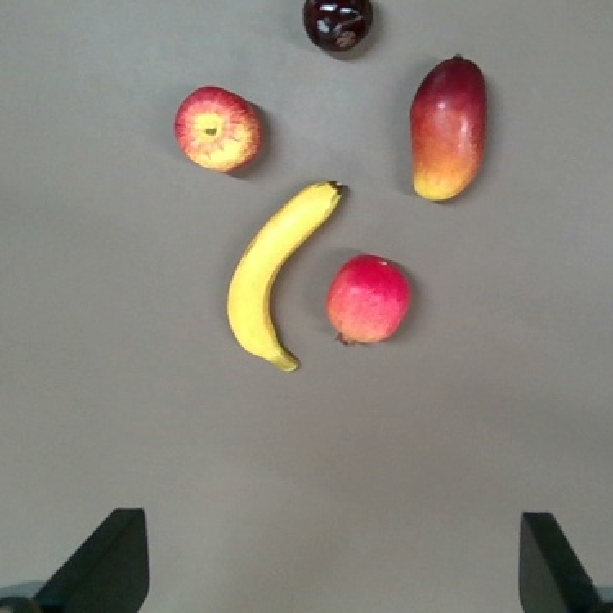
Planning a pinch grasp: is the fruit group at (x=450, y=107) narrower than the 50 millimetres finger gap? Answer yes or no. no
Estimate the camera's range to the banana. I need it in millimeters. The estimated depth of the banana from the camera is 605 millimetres.
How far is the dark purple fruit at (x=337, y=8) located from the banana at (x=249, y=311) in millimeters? Between the dark purple fruit at (x=337, y=8) and the banana at (x=249, y=311), the distance is 280 millimetres.
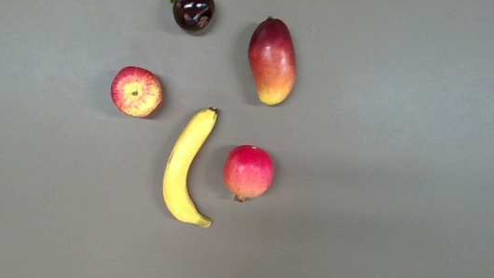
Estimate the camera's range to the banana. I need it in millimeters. The estimated depth of the banana from the camera is 553 millimetres.
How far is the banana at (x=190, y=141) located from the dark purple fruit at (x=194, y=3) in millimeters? Between the banana at (x=190, y=141) and the dark purple fruit at (x=194, y=3), the distance is 196 millimetres.
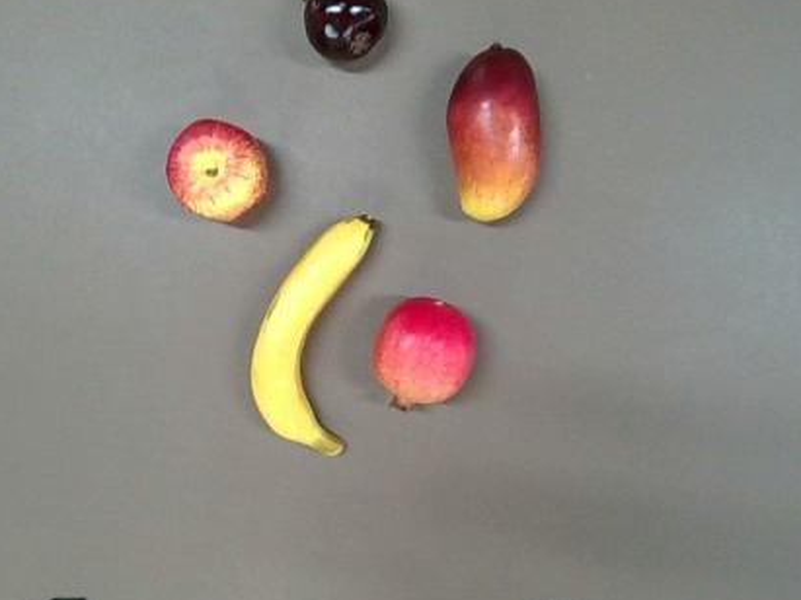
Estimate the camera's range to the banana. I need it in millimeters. The estimated depth of the banana from the camera is 591 millimetres.
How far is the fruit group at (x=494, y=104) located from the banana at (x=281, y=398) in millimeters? Between the fruit group at (x=494, y=104) and the banana at (x=281, y=398), the distance is 268 millimetres.
